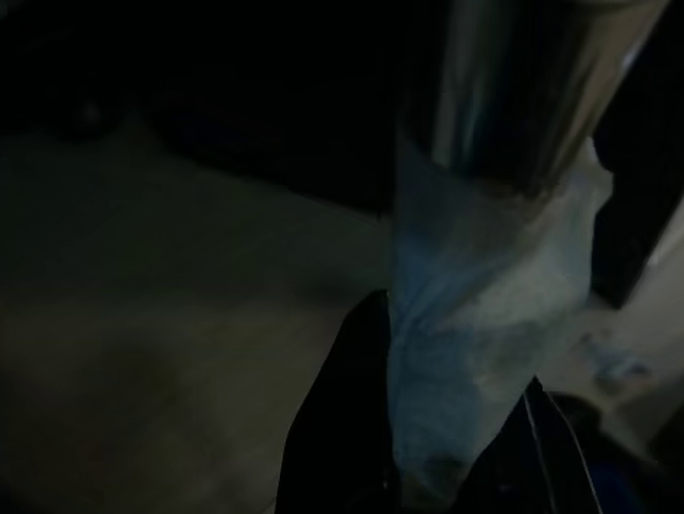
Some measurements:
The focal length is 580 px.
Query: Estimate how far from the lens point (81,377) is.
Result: 89.5 cm
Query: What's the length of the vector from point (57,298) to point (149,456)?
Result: 31.8 cm
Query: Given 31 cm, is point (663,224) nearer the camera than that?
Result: no
